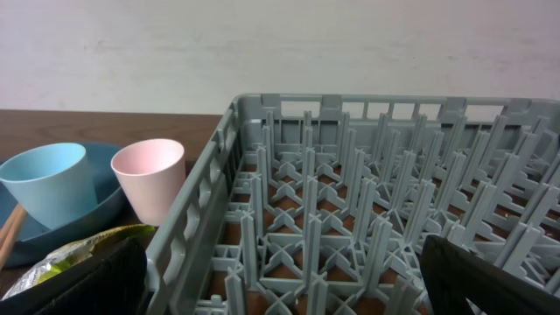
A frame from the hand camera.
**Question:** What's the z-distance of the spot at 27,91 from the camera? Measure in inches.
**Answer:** ~25.3 inches.

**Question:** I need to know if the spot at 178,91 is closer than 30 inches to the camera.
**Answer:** Yes.

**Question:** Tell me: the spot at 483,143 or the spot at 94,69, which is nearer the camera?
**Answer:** The spot at 483,143.

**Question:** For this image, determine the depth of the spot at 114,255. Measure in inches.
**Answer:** ~3.1 inches.

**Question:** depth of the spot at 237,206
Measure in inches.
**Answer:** ~13.8 inches.

